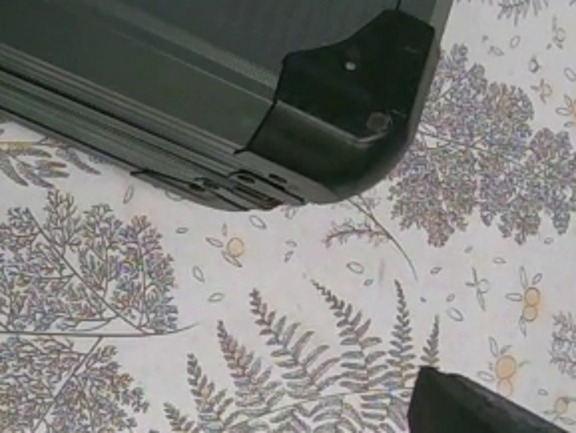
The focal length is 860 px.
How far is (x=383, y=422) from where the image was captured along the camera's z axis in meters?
0.379

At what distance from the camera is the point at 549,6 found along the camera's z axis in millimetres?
435

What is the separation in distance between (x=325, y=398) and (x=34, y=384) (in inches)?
4.97

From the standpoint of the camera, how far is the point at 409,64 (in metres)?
0.244

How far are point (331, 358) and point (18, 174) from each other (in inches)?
5.98

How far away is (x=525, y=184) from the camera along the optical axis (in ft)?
1.392

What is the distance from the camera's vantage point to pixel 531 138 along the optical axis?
0.427 m

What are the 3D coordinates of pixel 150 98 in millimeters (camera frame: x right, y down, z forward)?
(-36, -30, 220)

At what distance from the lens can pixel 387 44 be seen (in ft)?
0.792

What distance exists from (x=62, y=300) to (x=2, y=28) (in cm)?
12.7

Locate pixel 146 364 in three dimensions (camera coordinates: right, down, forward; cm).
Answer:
(-5.5, 5.6, 32.1)

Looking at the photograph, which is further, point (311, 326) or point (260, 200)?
point (311, 326)

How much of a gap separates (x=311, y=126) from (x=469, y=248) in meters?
0.195

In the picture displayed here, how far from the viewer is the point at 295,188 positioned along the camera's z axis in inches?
10.02

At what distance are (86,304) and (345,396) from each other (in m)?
0.123

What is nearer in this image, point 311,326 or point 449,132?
point 311,326

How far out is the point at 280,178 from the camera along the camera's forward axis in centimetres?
25.1

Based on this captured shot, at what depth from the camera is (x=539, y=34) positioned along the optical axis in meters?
0.431

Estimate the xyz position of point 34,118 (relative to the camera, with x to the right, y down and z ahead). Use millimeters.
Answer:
(-83, -32, 273)

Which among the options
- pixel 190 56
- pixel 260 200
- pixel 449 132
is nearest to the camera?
pixel 190 56

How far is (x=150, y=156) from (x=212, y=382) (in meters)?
0.103

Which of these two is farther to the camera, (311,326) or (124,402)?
(311,326)

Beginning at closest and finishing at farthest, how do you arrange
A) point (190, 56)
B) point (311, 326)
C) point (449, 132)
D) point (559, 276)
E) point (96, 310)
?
point (190, 56) → point (96, 310) → point (311, 326) → point (449, 132) → point (559, 276)
